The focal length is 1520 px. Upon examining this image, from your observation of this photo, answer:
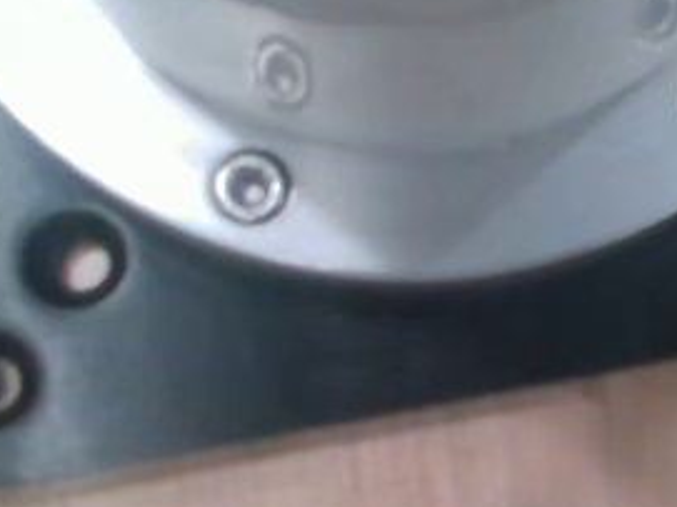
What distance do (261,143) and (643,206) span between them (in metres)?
0.044

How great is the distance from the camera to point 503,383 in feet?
0.586

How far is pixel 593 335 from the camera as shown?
17.8cm

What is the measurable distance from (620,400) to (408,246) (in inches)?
1.33

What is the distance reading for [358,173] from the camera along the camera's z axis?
17.3 centimetres

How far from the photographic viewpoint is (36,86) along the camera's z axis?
178 millimetres

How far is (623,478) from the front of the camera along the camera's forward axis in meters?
0.179

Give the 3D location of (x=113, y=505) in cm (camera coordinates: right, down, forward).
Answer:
(-2.6, 3.0, 18.4)

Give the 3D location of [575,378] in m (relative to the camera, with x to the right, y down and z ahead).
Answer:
(0.028, 0.015, 0.178)

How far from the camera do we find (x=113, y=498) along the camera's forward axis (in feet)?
0.603

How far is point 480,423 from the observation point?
0.182 meters

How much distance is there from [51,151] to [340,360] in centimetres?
4.0

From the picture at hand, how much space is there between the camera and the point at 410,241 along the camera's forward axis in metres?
0.171

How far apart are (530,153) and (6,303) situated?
0.209 ft

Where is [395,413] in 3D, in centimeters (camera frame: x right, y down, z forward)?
(0.7, 1.9, 17.9)

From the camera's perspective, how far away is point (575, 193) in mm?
170
